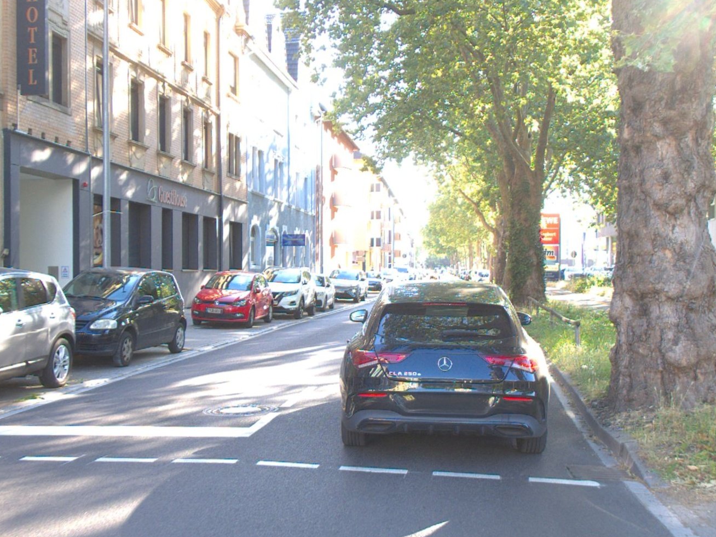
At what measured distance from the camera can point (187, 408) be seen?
10040mm

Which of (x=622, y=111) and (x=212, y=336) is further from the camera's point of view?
(x=212, y=336)

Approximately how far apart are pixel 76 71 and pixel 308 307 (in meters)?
11.9

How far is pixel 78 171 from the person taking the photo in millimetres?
22566

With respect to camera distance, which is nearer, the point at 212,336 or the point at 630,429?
the point at 630,429

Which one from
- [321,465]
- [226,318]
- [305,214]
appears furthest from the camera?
[305,214]

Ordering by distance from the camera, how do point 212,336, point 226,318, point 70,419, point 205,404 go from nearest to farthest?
point 70,419, point 205,404, point 212,336, point 226,318

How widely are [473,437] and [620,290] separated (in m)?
2.80

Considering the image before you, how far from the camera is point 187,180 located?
31874 mm

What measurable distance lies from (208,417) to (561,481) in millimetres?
4141

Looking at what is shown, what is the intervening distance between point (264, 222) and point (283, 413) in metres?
34.7

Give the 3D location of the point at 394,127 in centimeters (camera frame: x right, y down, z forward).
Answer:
(161, -598, 3964)

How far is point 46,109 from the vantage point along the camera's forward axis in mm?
20881

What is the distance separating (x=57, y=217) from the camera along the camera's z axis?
2266 cm

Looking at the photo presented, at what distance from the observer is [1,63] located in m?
19.1

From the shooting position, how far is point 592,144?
36.2 m

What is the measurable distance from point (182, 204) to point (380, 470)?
82.4 feet

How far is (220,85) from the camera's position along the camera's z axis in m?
36.0

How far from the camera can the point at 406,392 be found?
265 inches

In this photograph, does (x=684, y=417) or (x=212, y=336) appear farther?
(x=212, y=336)

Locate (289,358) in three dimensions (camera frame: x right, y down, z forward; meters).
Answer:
(-1.20, 1.50, 15.43)

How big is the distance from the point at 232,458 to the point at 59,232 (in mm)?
16990

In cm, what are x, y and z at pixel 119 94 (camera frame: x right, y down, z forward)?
(-700, -485, 2563)
